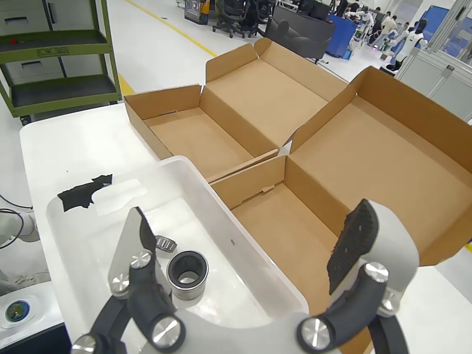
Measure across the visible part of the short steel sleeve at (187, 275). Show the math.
Actual size ≈ 5.0 cm
Endpoints: (167, 270), (205, 280)
Apparent size = √((205 − 167)² + (280 − 270)²) = 39 px
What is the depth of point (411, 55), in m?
1.953
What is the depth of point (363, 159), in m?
0.377
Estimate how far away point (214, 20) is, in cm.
318.7
